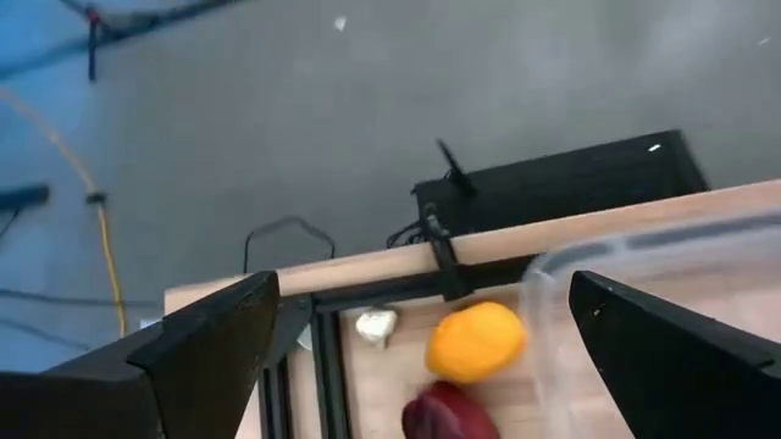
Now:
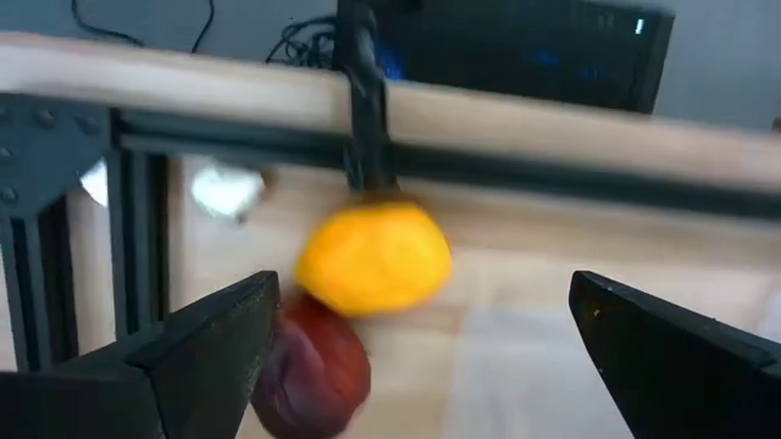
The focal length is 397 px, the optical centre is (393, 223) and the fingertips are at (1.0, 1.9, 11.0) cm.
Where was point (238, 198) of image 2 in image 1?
[383, 325]
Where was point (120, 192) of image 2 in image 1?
[318, 339]
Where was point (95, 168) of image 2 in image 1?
[304, 331]
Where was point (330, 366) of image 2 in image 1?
[465, 422]
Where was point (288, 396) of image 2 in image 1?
out of view
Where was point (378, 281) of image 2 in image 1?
[478, 348]
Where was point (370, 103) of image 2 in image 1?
[442, 248]
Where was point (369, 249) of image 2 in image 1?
[466, 328]
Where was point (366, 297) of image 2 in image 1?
[473, 360]
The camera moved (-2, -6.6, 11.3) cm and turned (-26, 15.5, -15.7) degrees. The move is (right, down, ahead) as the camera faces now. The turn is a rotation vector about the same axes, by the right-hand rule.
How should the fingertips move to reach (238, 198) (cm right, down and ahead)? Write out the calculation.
In image 1: (383, 325)
Lens distortion: small
Without the rotation = (383, 325) rotated by (26, -15.5, 15.7) degrees = (269, 121)
Disparity in y = 121 - 198 = -77 px
Pixels from centre = 121 - 223 = -102 px
Depth = (focal length * move down - pixels from centre * move ahead) / disparity = (397 * (-6.6) - (-102) * 11.3) / (-77) = (-2620.2 - (-1152.6)) / (-77) = -1467.6 / (-77) = 19.1 cm
Right of the camera = (x - centre x) * depth / focal length = (238 - 393) * 19.1 / 397 = -7.5 cm
Down from the camera = (y - centre y) * depth / focal length = (198 - 223) * 19.1 / 397 = -1.2 cm
Offset = (right, down, depth) - fingertips = (-7.5, -1.2, 19.1) - (1.0, 1.9, 11.0) = (-8.5, -3.1, 8.1) cm
Would closing now pinch that exact spot? no
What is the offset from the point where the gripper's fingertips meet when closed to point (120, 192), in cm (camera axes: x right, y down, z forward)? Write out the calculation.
In image 1: (318, 339)
Lens distortion: small
Without the rotation = (318, 339) rotated by (26, -15.5, 15.7) degrees = (193, 116)
Disparity in y = 116 - 192 = -76 px
Pixels from centre = 116 - 223 = -107 px
Depth = (focal length * move down - pixels from centre * move ahead) / disparity = (397 * (-6.6) - (-107) * 11.3) / (-76) = (-2620.2 - (-1209.1)) / (-76) = -1411.1 / (-76) = 18.6 cm
Right of the camera ~ -13.0 cm
Down from the camera ~ -1.5 cm
Offset = (right, down, depth) - fingertips = (-13.0, -1.5, 18.6) - (1.0, 1.9, 11.0) = (-14.0, -3.4, 7.6) cm
Would closing now pinch that exact spot? no
